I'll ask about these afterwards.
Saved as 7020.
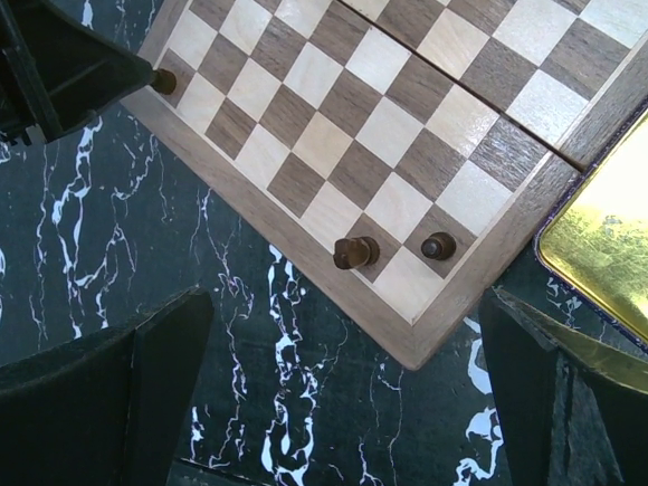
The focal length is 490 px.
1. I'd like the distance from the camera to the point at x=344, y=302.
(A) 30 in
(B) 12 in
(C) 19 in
(B) 12 in
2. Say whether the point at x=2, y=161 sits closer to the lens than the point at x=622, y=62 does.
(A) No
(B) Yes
(A) No
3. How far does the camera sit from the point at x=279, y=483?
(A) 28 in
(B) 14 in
(B) 14 in
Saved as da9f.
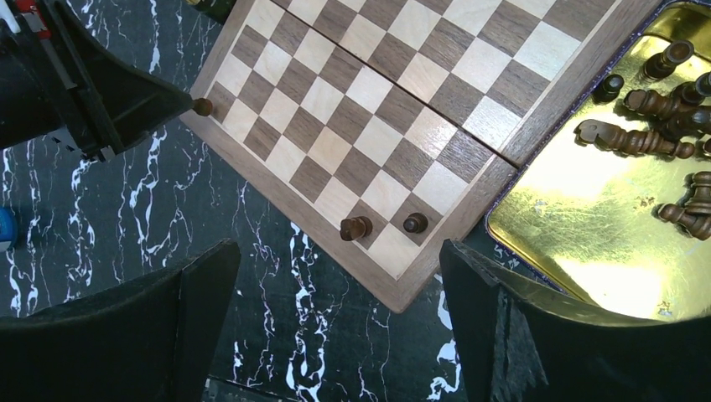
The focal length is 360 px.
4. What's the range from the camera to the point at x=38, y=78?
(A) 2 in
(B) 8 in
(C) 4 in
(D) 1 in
(B) 8 in
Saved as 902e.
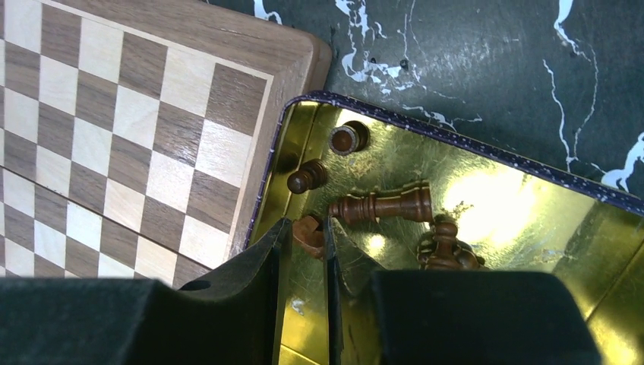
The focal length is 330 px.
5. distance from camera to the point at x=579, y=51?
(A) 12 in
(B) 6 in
(B) 6 in
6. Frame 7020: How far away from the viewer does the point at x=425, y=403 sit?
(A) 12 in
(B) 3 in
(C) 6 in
(A) 12 in
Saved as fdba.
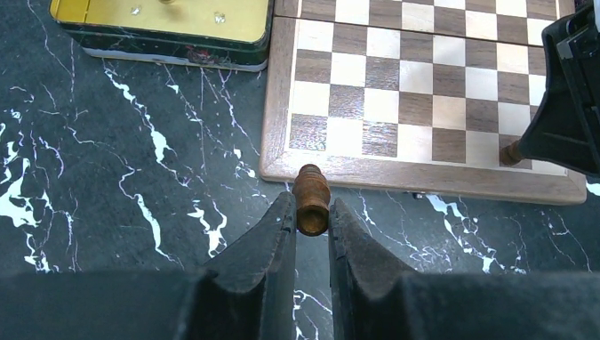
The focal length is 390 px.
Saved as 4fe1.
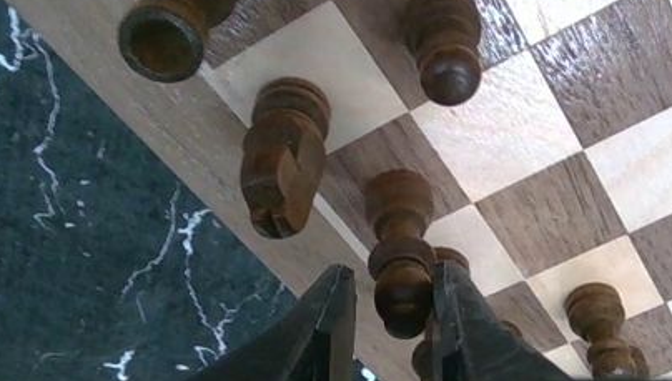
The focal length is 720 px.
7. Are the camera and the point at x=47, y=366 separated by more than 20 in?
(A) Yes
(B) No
(B) No
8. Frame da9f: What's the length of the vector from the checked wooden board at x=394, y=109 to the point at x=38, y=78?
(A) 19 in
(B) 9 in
(B) 9 in
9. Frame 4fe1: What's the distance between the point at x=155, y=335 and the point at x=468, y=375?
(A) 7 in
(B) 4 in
(A) 7 in
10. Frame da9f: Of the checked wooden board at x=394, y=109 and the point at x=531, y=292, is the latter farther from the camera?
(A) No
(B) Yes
(A) No
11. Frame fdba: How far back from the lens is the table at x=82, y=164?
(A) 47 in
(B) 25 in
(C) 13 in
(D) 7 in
(C) 13 in
